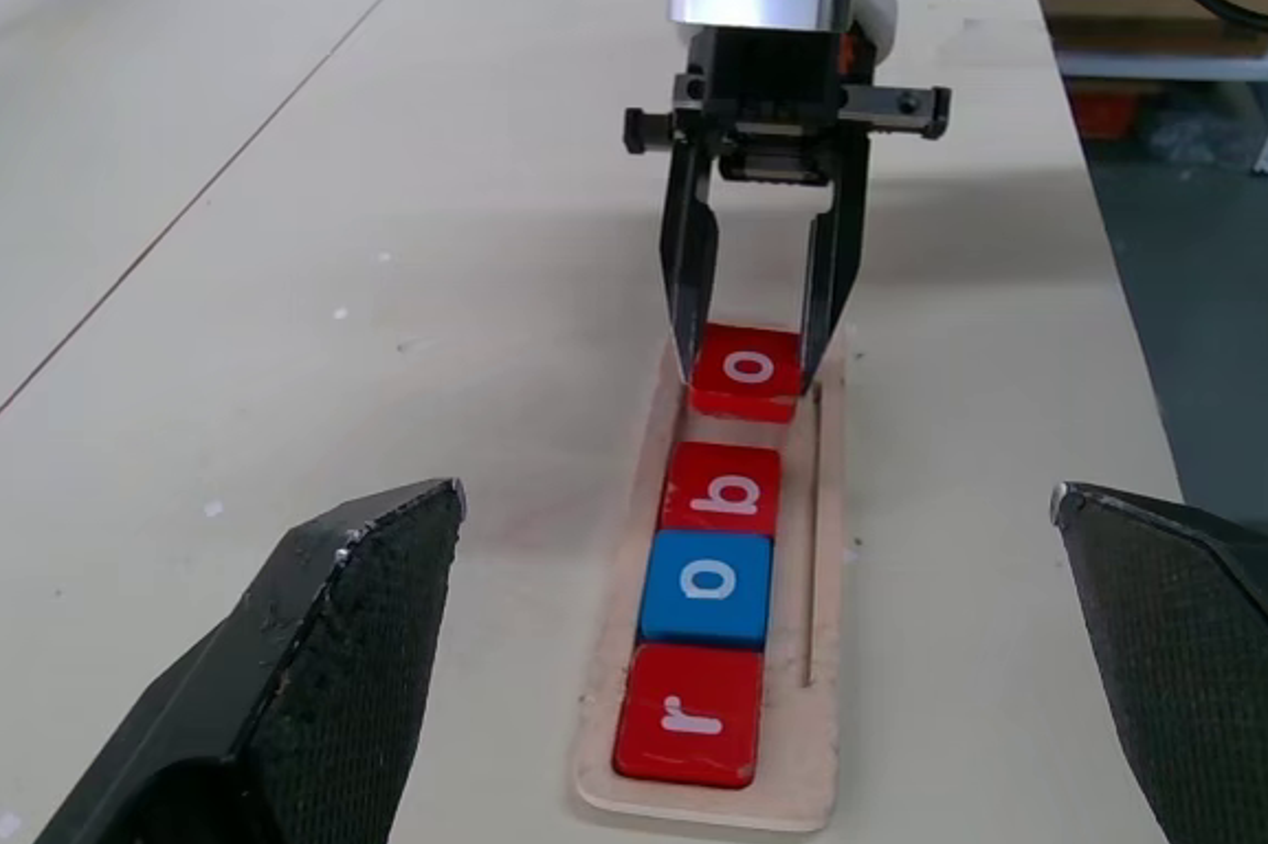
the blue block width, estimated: 30 mm
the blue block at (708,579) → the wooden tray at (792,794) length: 56 mm
